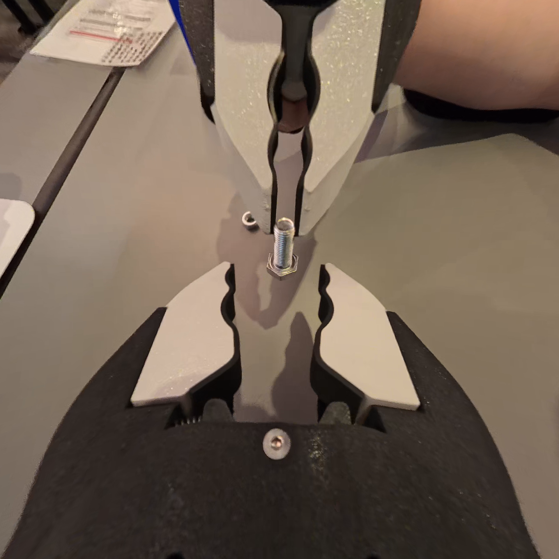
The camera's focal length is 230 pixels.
Which is farther out, the silver hex-head bolt at x=282, y=246 or point x=487, y=330?
Answer:
point x=487, y=330
how far point x=521, y=36 from the silver hex-head bolt at x=282, y=246
I need it in centimetres.
Answer:
29.6cm
How far away does the printed sheet at x=102, y=39 sit from the point where this was shot, in centimetres?
Answer:
36.7cm
Is point x=277, y=292 less than 30cm from the camera?
Answer:
yes
Between point x=505, y=187 and point x=313, y=403, what's closest to the camera?
Answer:
point x=313, y=403
What depth does the camera see point x=521, y=36 at, in centimetres?
Answer:
20.1cm
Compute the norm of the vector from point x=505, y=187 to point x=313, y=403. I need it in centimetres.
Answer:
29.4cm
How far is point x=552, y=318 from where the picture was taken, in centimetres?
Answer:
20.1cm
